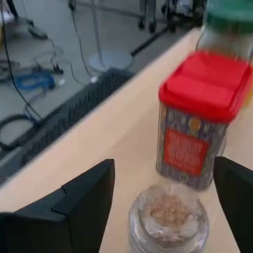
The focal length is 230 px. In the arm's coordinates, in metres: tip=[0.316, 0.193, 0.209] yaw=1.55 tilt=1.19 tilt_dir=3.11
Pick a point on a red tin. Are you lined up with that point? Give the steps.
Red tin: pixel (200, 119)
Going straight down, the gripper lands at: (164, 204)
Offset right in the image ≈ 0.022 m
Offset up in the image ≈ 0.036 m
Image right, in the arm's axes = (cos(yaw), sin(yaw)) = (cos(1.55), sin(1.55)) = (0.021, 1.000)
Image up, in the arm's axes = (-sin(yaw), cos(yaw)) = (-1.000, 0.021)
Move = offset right · image right + offset up · image up = 0.022 · (0.021, 1.000) + 0.036 · (-1.000, 0.021) = (-0.036, 0.023) m
Goal = tip + move = (0.316, 0.193) + (-0.036, 0.023) = (0.280, 0.216) m
Length of the move = √((-0.036)² + 0.023²) = 0.043 m
Lined up (within 0.02 m)? 0.043 ≥ 0.02, so no
